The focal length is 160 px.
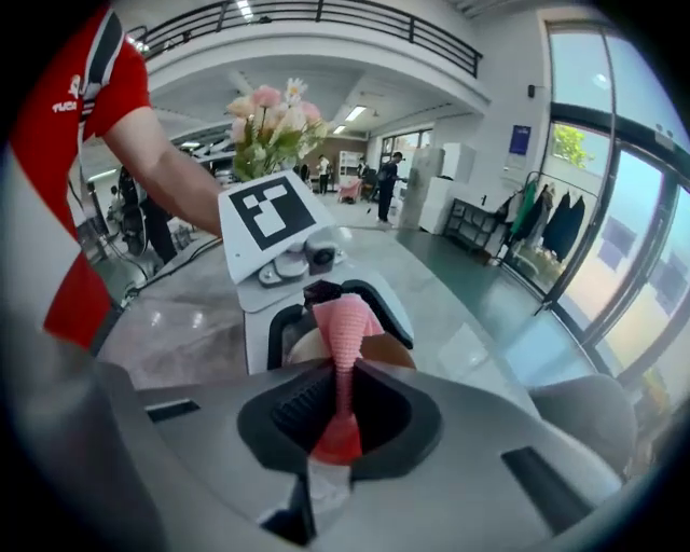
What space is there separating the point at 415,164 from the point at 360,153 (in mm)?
2913

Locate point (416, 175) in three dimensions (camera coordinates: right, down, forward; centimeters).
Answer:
(147.4, -210.1, 292.9)

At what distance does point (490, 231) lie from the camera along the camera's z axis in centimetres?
200.3

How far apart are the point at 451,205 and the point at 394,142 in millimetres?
3223

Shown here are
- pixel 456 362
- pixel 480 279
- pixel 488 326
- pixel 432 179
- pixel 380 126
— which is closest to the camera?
pixel 456 362

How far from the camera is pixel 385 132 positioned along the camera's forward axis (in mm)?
3985

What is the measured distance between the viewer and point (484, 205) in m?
2.06

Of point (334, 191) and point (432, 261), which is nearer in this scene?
point (432, 261)

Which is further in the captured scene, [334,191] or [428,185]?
[334,191]

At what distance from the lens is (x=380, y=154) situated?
439.9 centimetres

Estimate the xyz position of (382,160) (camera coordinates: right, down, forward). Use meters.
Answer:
(1.149, -3.684, 4.485)

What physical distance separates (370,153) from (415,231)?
154.48 inches

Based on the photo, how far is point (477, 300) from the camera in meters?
1.44

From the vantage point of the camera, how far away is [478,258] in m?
2.17

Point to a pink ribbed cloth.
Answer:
(346,330)

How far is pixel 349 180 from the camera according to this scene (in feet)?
12.97

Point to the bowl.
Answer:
(389, 350)

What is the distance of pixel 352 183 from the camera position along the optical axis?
3.92 meters

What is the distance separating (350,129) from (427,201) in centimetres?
416.1
